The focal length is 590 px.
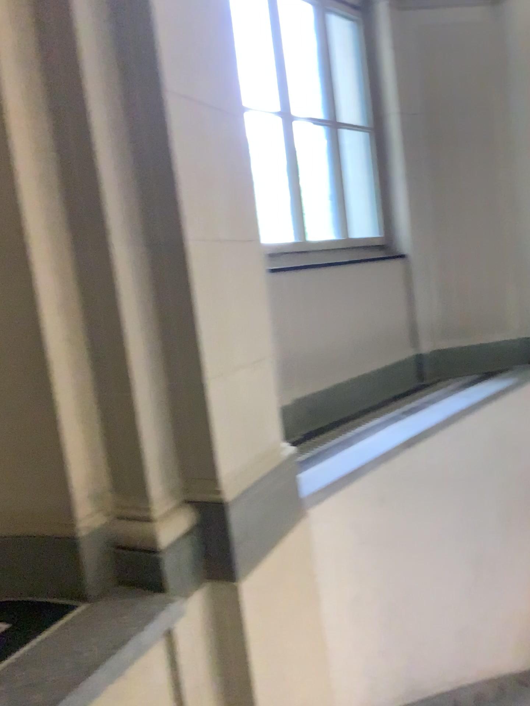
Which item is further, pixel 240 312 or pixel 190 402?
pixel 240 312

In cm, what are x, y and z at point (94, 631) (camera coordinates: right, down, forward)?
(-54, 87, 184)

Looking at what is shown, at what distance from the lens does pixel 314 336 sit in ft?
13.4

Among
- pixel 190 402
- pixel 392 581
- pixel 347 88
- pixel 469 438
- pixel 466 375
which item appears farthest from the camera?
pixel 466 375

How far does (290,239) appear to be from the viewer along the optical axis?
4043mm

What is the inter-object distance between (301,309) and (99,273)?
2101 millimetres

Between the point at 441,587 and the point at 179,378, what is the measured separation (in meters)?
2.74

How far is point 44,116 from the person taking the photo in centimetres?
201

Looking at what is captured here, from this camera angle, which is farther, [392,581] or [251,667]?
[392,581]

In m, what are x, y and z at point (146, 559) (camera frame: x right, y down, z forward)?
(-0.42, 0.73, 2.06)

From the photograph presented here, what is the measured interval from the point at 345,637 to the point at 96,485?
1686mm

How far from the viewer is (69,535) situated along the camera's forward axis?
203 cm

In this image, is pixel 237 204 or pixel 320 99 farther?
pixel 320 99

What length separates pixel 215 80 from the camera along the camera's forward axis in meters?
2.35

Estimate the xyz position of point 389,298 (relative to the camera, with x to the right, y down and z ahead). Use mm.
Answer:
(1009, -435, 4836)

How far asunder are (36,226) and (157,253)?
42 centimetres

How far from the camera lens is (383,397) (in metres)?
4.47

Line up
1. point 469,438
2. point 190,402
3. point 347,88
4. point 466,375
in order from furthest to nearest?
point 466,375 → point 347,88 → point 469,438 → point 190,402

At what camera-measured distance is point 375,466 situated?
328cm

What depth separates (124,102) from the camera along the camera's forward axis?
209 cm

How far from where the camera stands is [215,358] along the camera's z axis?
2.25 m

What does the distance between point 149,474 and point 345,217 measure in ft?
9.90

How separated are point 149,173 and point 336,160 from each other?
271 centimetres
